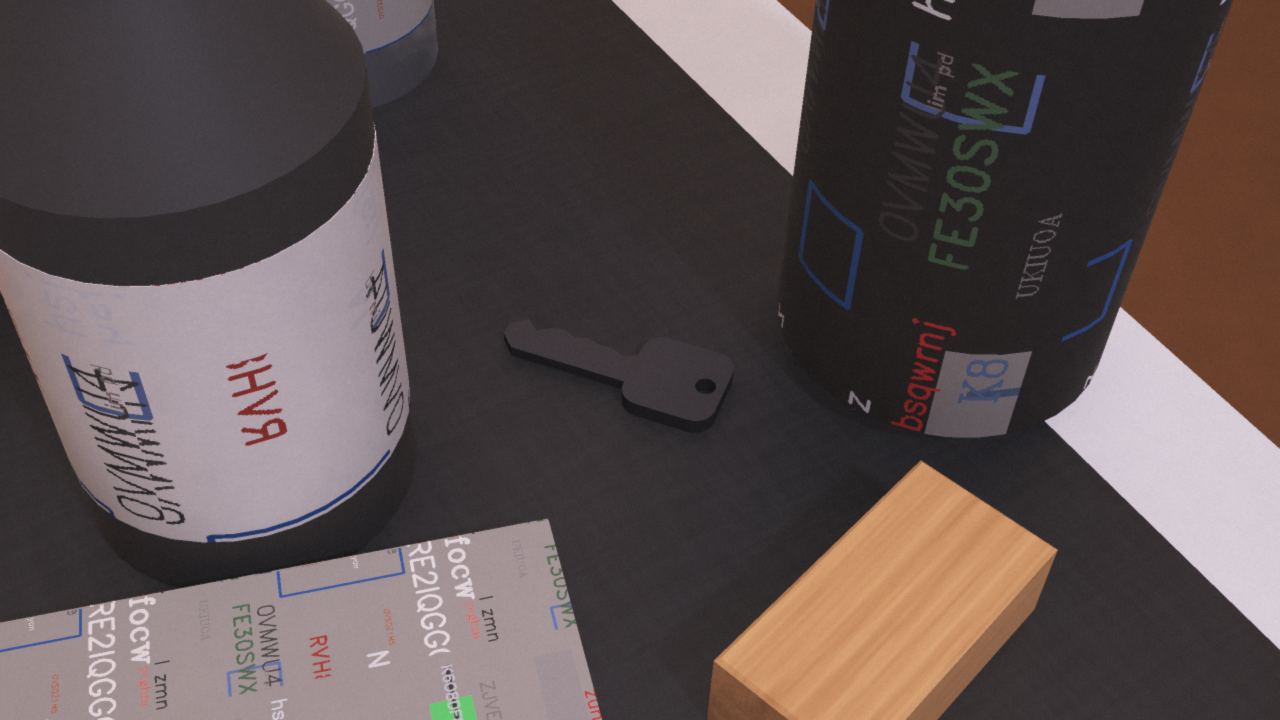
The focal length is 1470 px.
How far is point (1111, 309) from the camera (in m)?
0.259
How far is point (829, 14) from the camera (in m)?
0.230
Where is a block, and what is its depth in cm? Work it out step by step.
Position in the image: (888, 613)
Opposite edges: (814, 563), (950, 704)
Span in pixels = sqrt((950 - 814)^2 + (704 - 563)^2) = 196 px
Actual span ≈ 3.0 cm
Distance = focal length * actual span / span in pixels = 1470 * 3.0 / 196 = 22.5 cm
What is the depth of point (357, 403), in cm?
23.2
